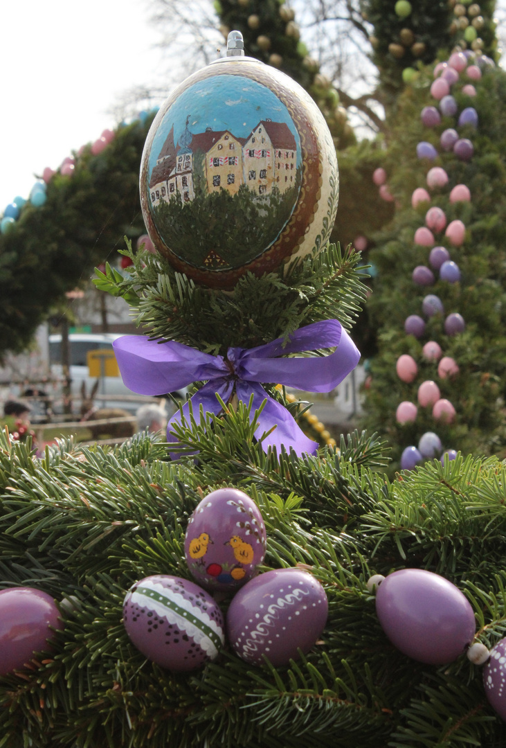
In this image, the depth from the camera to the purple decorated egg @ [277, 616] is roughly 18 in.
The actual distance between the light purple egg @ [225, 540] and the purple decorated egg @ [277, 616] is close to 2 in.
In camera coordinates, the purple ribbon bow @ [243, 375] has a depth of 27 in.
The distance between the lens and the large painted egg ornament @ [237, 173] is 25 in.
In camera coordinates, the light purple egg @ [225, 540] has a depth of 19 in.
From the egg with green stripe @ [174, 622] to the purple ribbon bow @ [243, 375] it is 10 in.
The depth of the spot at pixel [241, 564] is 19 in.
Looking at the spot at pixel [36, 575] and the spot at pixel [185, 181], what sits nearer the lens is the spot at pixel [36, 575].
